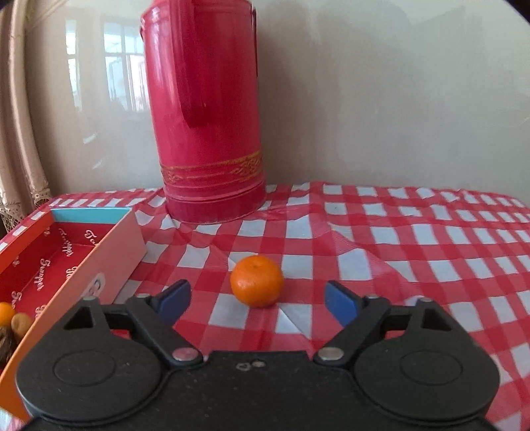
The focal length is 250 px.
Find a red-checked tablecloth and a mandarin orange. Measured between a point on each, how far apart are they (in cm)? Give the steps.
Red-checked tablecloth: at (397, 252), depth ≈ 22.7 cm
Mandarin orange: at (257, 285), depth ≈ 17.2 cm
Difference across the image ≈ 14.7 cm
Depth difference = 22.7 − 17.2 = 5.5 cm
Straight-line distance = √(difference across the image² + depth difference²) = √(14.7² + 5.5²) = 15.7 cm
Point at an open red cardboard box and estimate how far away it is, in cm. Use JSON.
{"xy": [99, 262], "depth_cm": 17.6}
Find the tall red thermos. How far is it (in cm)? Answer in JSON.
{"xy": [205, 133], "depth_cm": 24.8}
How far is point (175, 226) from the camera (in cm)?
29.6
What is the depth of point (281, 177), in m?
0.412
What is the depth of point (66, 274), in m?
0.220
